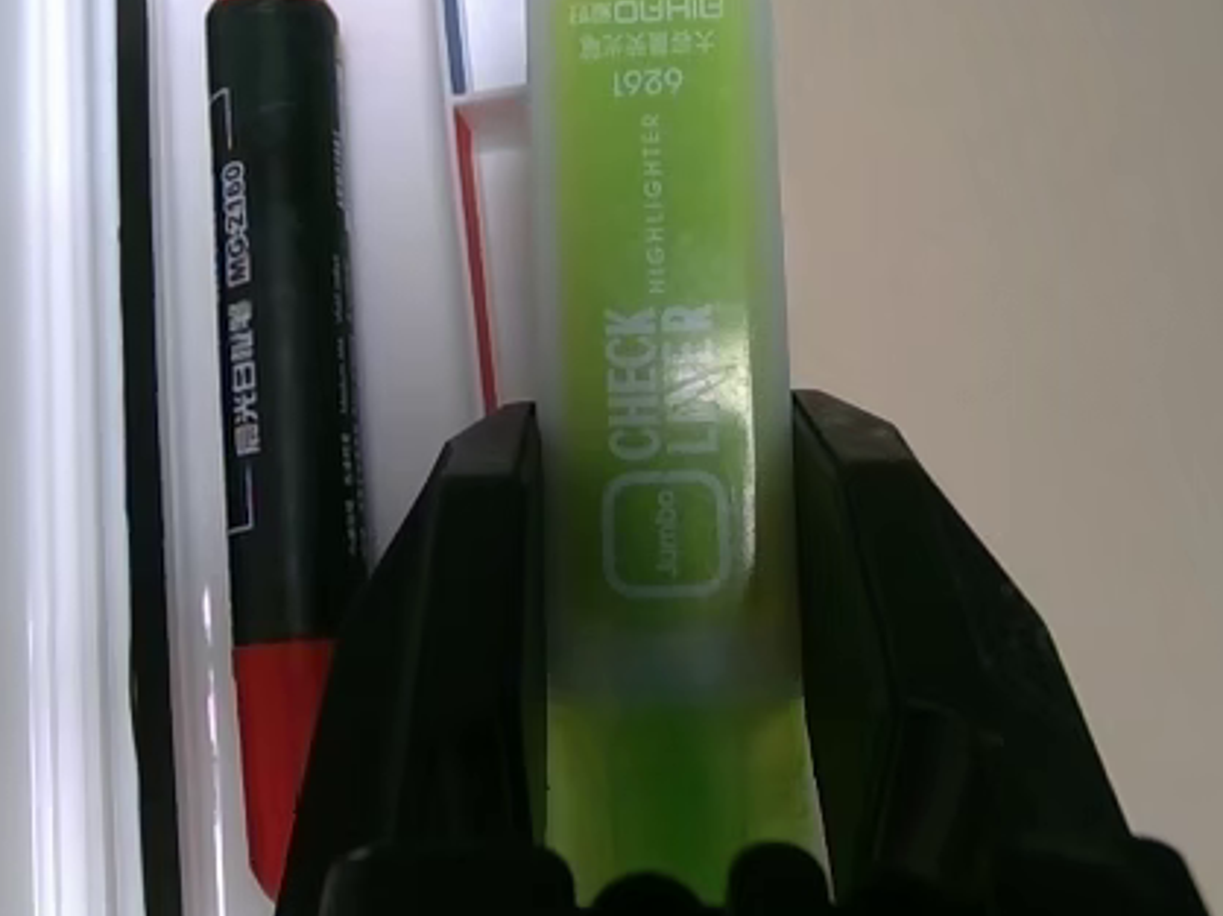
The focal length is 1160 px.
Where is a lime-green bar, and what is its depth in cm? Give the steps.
Position in the image: (653, 188)
Edge pixels: (539, 418), (790, 400)
Size in pixels = sqrt((790 - 539)^2 + (418 - 400)^2) = 252 px
True size: about 2.3 cm
Distance from the camera = focal length * true size / size in pixels = 1160 * 2.3 / 252 = 10.6 cm
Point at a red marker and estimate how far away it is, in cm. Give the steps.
Position in the image: (282, 539)
Edge pixels: (222, 436), (357, 430)
Size in pixels = sqrt((357 - 222)^2 + (436 - 430)^2) = 135 px
True size: about 1.7 cm
Distance from the camera = focal length * true size / size in pixels = 1160 * 1.7 / 135 = 14.6 cm
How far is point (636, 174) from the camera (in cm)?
10.8
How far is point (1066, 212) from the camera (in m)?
0.159
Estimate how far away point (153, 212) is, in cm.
16.3
